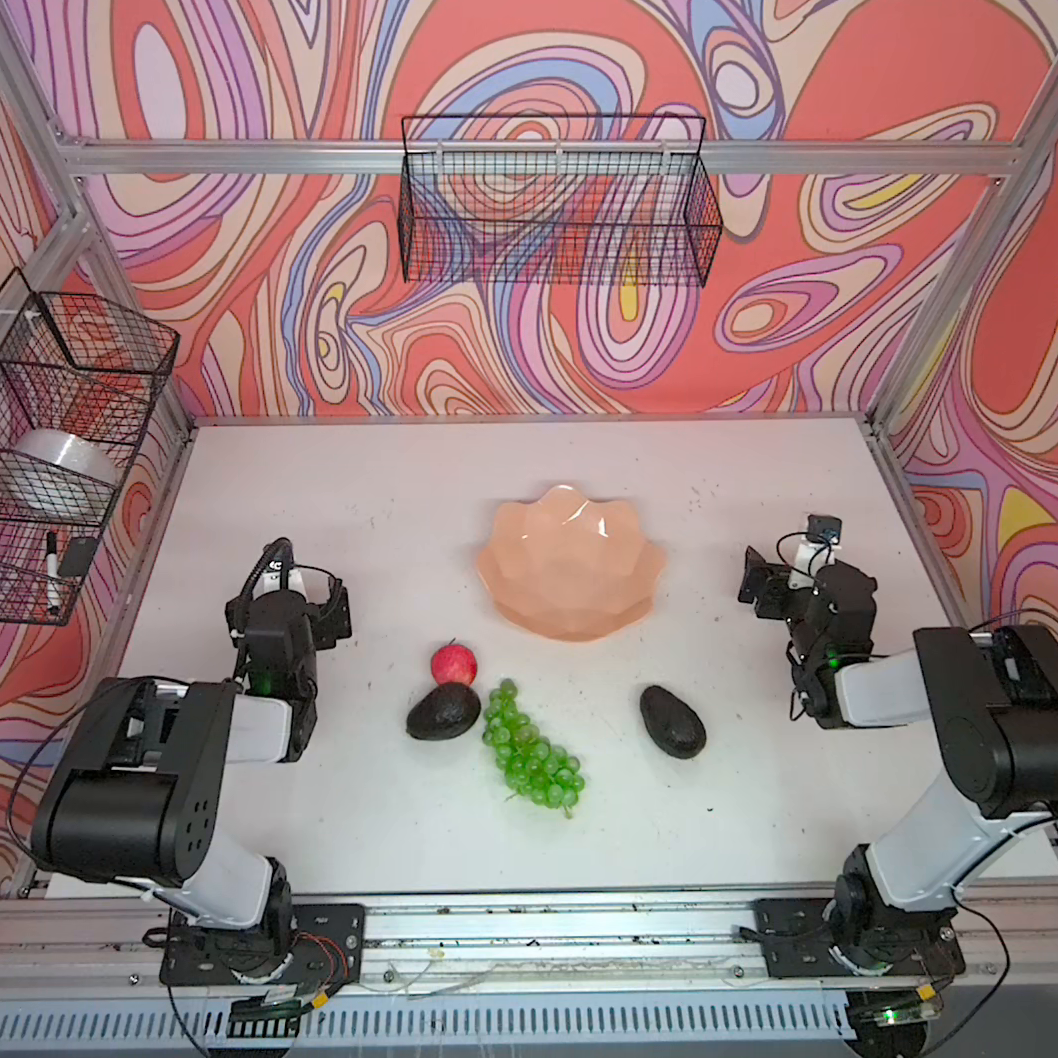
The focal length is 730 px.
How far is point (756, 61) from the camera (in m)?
0.872
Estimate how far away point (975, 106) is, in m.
0.907
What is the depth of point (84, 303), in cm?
83.8
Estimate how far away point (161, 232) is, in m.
1.004
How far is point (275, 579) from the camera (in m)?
0.809
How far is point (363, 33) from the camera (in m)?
0.839
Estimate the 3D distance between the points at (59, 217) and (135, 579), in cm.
50.4
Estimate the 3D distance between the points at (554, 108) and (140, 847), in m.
0.879
